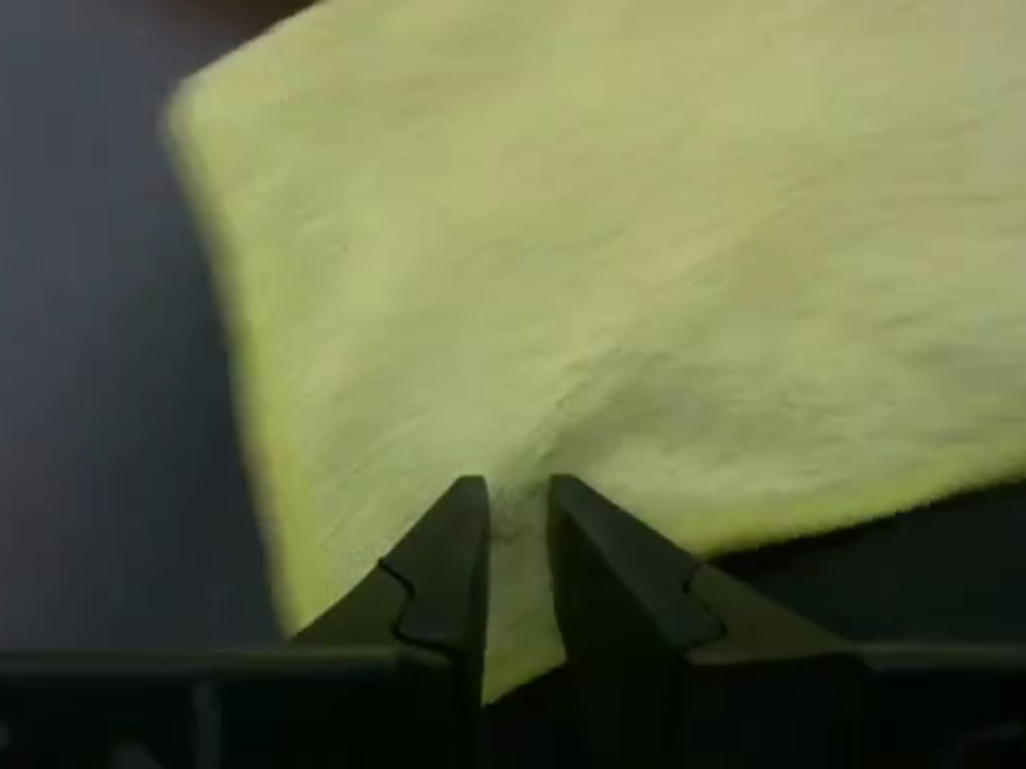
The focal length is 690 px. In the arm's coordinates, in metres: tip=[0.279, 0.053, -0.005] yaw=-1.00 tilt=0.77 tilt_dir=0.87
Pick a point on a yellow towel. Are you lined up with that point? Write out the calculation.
Yellow towel: pixel (687, 248)
Where the gripper would land if it went straight down: (526, 519)
Gap right in the picture: about 0.032 m
Gap up in the picture: about 0.046 m
Picture right, in the arm's axes = (cos(yaw), sin(yaw)) = (cos(-1.00), sin(-1.00)) = (0.540, -0.841)
Picture up, in the arm's axes = (-sin(yaw), cos(yaw)) = (0.841, 0.540)
Move = gap right * picture right + gap up * picture up = 0.032 * (0.540, -0.841) + 0.046 * (0.841, 0.540) = (0.056, -0.002) m
Target = tip + move = (0.279, 0.053) + (0.056, -0.002) = (0.335, 0.051) m
Distance to move = sqrt(0.056^2 + (-0.002)^2) = 0.056 m
Lined up (within 0.02 m)? 0.056 >= 0.02, so no
